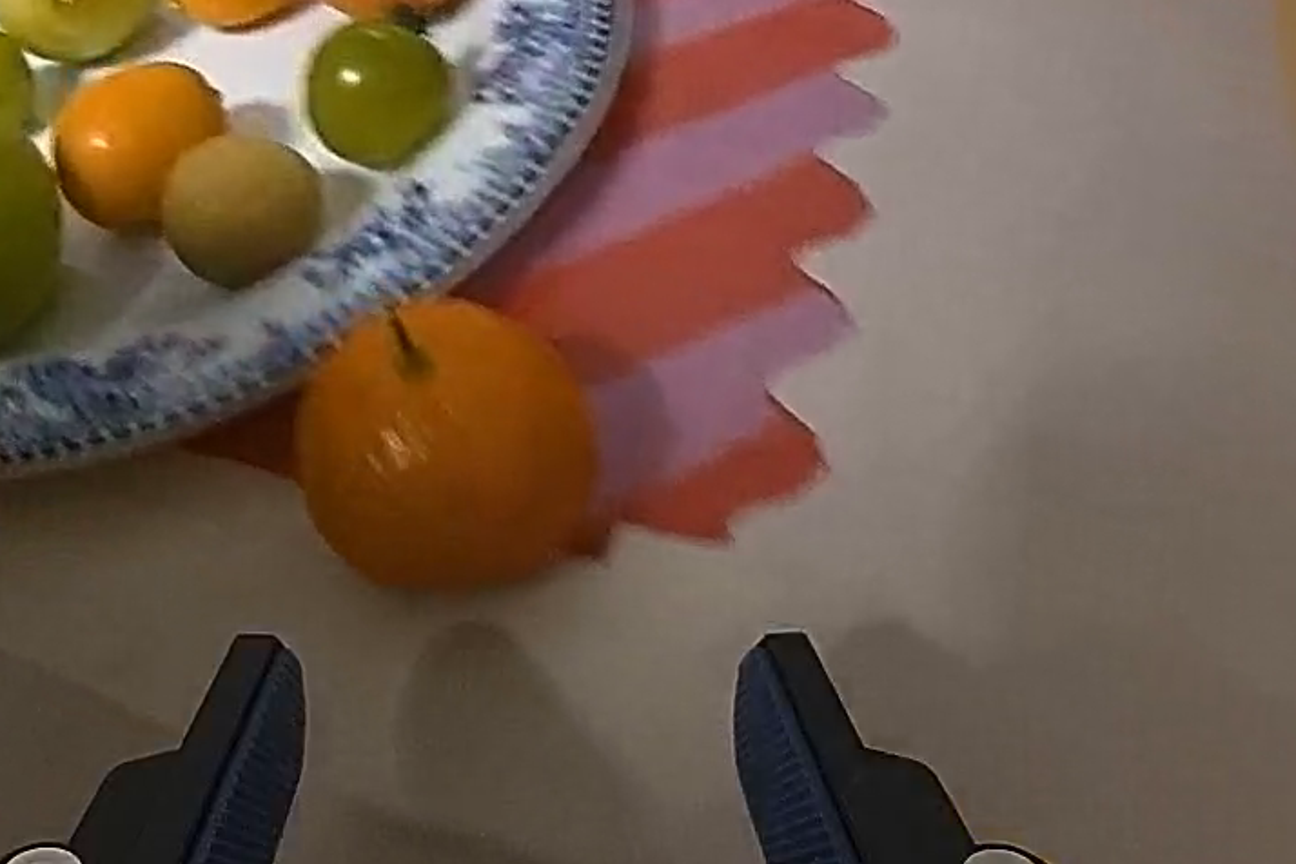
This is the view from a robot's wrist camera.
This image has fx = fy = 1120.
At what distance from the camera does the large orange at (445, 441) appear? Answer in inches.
5.5 inches.
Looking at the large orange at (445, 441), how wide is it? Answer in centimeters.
4.1 centimeters.
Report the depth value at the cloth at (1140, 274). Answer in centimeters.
17.7 centimeters.
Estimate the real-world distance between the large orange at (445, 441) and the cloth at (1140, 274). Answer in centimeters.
12.8 centimeters.
